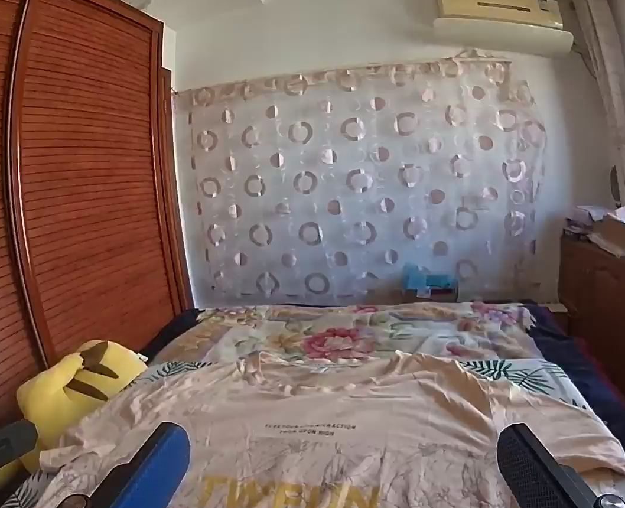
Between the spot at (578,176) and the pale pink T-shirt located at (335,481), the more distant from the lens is the spot at (578,176).
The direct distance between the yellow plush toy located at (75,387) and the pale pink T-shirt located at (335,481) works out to 59 cm.
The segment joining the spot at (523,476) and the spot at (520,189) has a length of 213 cm.
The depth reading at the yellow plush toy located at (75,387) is 59 cm.
